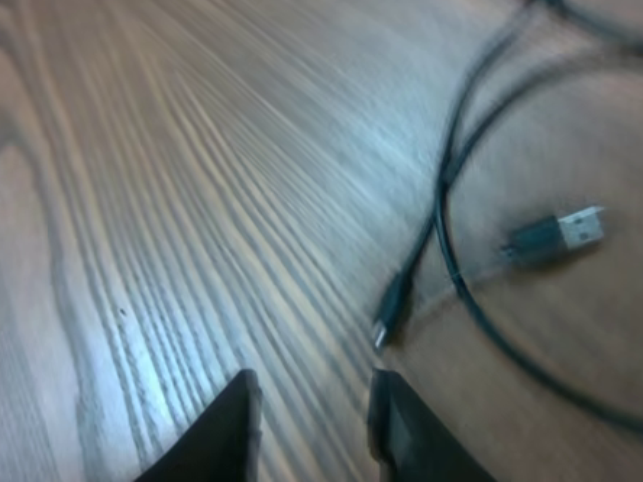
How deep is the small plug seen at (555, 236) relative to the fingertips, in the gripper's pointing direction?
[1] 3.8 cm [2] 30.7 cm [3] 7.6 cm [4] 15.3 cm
3

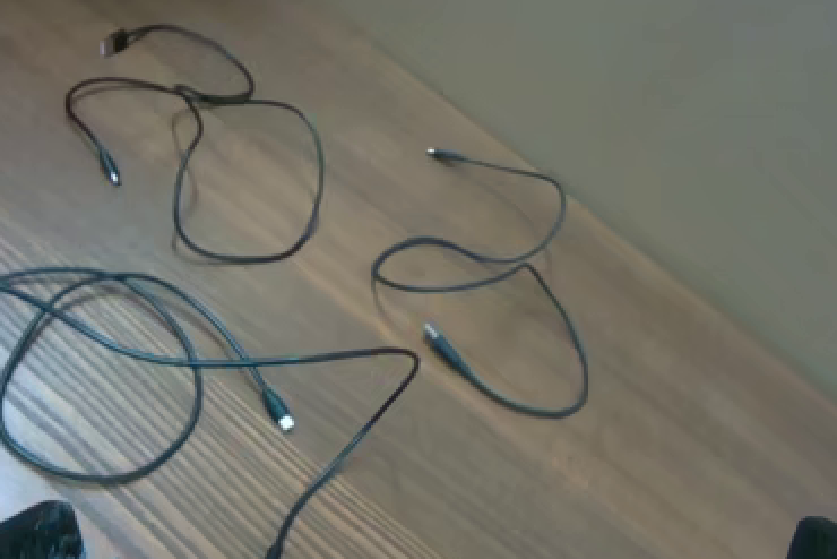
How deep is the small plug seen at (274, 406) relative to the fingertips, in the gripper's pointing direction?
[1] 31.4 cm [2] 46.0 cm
1

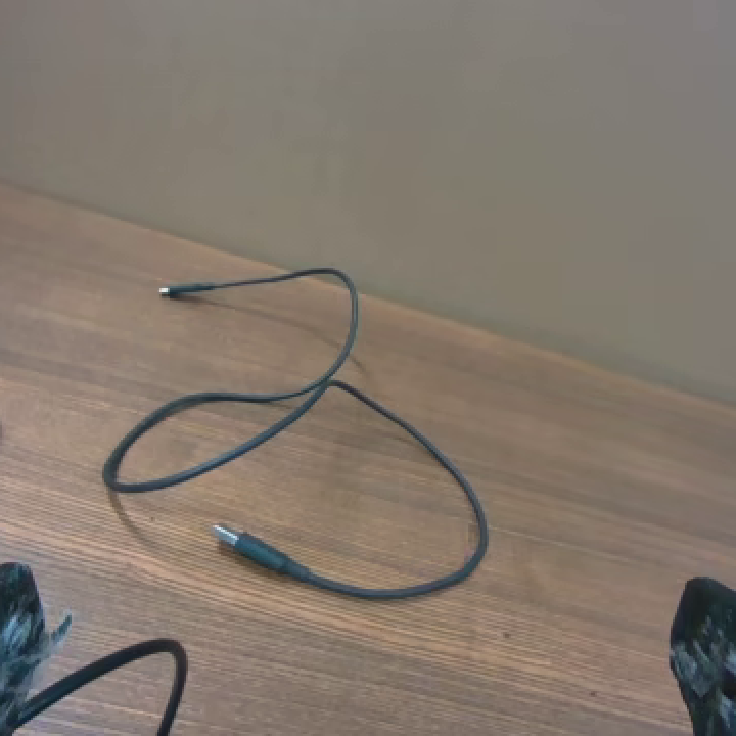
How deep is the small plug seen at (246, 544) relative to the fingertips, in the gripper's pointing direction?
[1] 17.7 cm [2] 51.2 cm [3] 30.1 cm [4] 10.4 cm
1

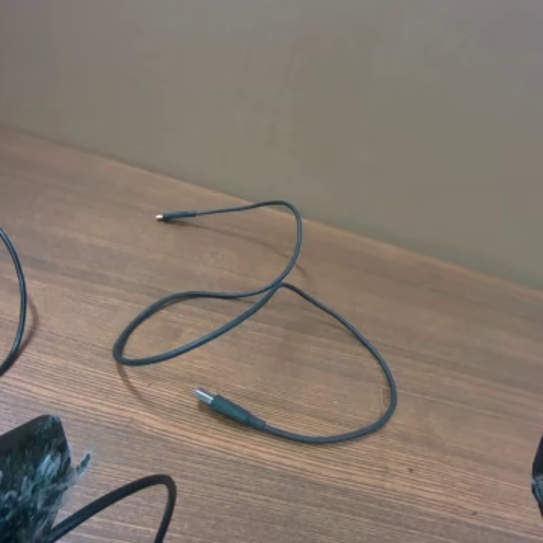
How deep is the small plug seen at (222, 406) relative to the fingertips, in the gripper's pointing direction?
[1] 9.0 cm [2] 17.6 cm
2

